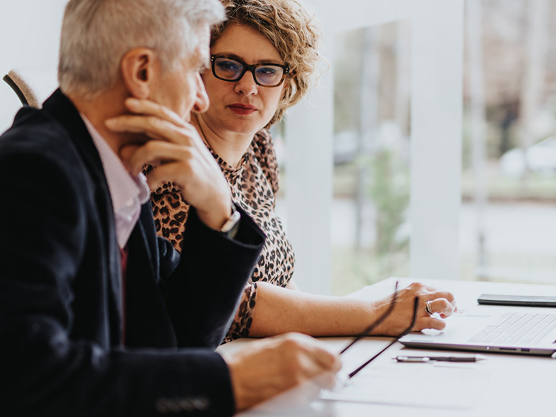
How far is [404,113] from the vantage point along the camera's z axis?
407cm

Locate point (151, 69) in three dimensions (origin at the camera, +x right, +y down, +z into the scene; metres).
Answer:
(-0.17, -0.19, 1.00)

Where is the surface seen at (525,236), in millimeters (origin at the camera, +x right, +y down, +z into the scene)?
(1236, 138, 3761)

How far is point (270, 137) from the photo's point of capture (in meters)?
2.02

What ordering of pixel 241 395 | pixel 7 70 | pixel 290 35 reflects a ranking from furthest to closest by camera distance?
pixel 7 70
pixel 290 35
pixel 241 395

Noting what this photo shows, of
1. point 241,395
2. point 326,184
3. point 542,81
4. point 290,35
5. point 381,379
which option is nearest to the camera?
point 241,395

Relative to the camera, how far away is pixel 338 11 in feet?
9.46

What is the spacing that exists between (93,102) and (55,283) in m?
0.30

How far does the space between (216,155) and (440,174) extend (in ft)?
4.56

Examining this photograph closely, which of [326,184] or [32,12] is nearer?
[32,12]

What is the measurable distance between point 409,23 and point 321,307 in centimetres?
185

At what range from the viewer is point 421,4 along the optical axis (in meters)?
2.81

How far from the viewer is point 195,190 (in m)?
1.14

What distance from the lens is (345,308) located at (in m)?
1.46

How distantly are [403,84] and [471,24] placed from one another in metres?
0.52

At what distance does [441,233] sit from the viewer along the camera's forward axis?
115 inches

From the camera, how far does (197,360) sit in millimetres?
847

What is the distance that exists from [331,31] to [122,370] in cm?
229

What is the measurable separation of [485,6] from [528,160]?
86cm

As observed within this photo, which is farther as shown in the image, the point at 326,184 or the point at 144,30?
the point at 326,184

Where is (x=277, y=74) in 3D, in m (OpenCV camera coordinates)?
(0.00, -0.32, 1.75)

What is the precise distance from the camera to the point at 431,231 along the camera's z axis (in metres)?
2.92
